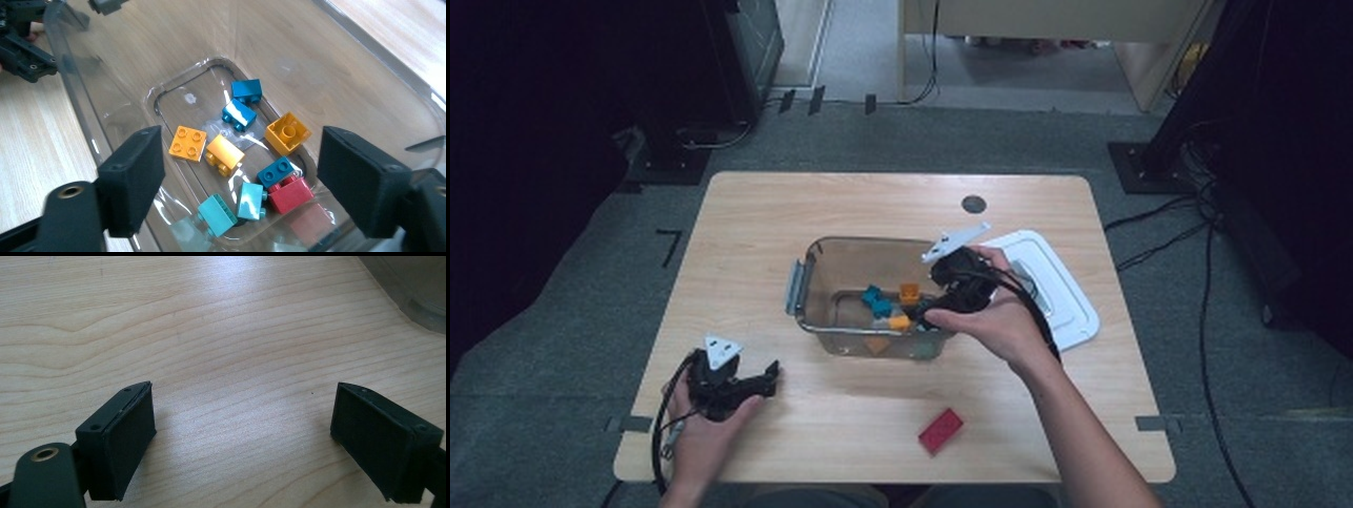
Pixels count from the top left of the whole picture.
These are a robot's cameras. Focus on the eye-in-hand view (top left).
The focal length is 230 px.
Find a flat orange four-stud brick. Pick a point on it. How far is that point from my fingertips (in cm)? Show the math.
Where the fingertips would meet: pixel (240, 139), depth ~ 11.2 cm
Flat orange four-stud brick: pixel (188, 143), depth ~ 23.3 cm
Forward = object depth - fingertip depth = 23.3 - 11.2 = 12.1 cm
Right of the fingertips ~ -4.4 cm
Down from the fingertips ~ 1.1 cm
Straight-line distance = sqrt(forward**2 + right**2 + down**2) = sqrt(12.1**2 + (-4.4)**2 + 1.1**2) = 12.9 cm
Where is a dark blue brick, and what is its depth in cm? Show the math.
Pixel: (276, 172)
Edges: (261, 182), (289, 163)
Apparent span = sqrt((289 - 261)**2 + (182 - 163)**2) = 34 px
Real span ~ 3.0 cm
Distance = focal length * real span / apparent span = 230 * 3.0 / 34 = 20.3 cm
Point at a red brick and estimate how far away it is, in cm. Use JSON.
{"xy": [290, 193], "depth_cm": 19.0}
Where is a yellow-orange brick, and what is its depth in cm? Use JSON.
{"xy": [287, 132], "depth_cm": 23.1}
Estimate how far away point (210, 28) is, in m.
0.273
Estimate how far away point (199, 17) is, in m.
0.258
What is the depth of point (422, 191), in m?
0.060
